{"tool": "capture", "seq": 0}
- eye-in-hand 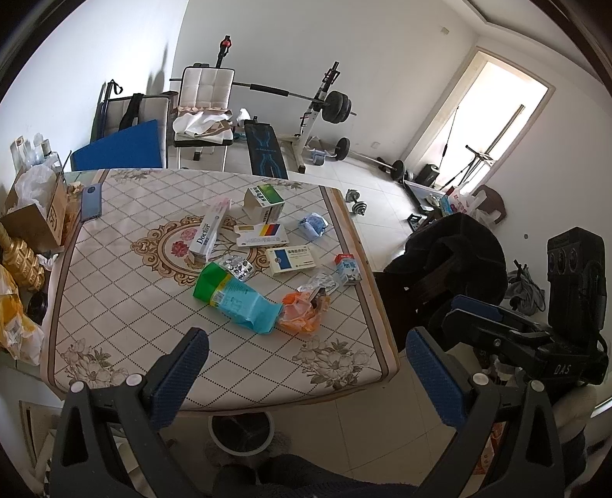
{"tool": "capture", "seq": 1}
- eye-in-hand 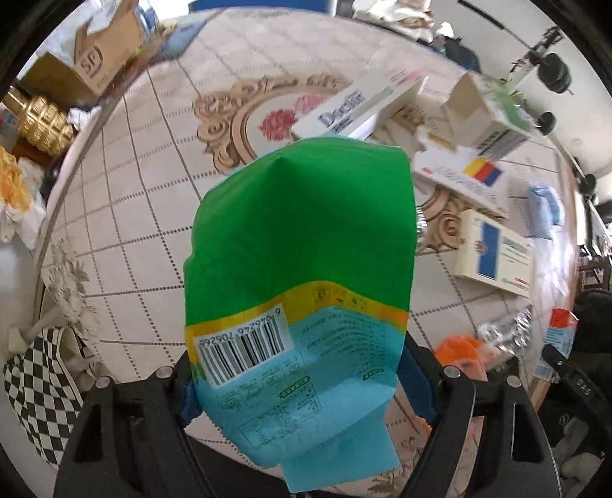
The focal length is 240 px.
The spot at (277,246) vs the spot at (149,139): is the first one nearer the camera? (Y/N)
Y
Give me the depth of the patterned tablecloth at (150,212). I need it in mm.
roughly 302 millimetres
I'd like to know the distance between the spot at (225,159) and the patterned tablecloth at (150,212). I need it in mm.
roughly 141 millimetres
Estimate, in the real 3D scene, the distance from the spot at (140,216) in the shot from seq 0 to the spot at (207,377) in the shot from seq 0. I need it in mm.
roughly 452 millimetres
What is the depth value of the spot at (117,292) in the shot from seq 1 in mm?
roughly 286 millimetres
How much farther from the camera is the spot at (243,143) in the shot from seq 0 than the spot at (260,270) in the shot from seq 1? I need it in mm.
2181 millimetres
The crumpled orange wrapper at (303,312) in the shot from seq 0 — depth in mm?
roughly 509 millimetres
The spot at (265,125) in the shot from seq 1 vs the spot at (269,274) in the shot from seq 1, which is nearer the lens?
the spot at (269,274) in the shot from seq 1
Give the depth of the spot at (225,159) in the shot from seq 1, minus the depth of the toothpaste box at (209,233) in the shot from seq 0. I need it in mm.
-234 millimetres
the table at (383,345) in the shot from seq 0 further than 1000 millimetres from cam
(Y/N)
N
